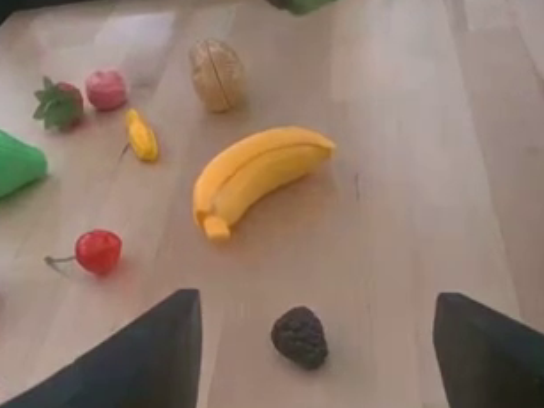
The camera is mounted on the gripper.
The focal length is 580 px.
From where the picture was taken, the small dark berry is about 25.8 cm away.
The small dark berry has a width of 2.7 cm.
